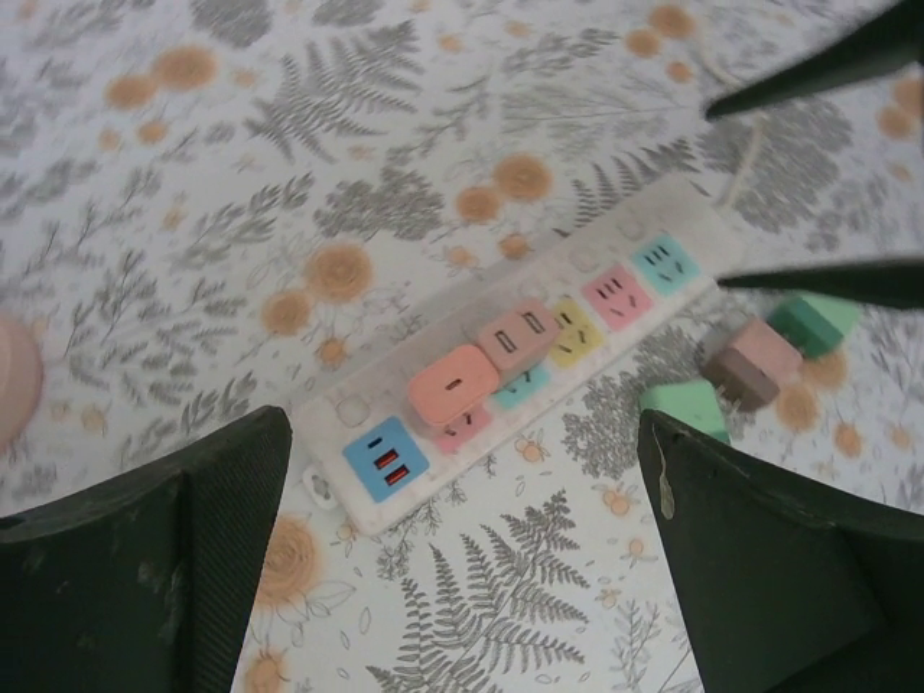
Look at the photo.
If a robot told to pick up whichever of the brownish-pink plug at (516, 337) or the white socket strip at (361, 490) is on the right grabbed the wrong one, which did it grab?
The white socket strip
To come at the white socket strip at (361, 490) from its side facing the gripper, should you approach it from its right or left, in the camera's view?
Right
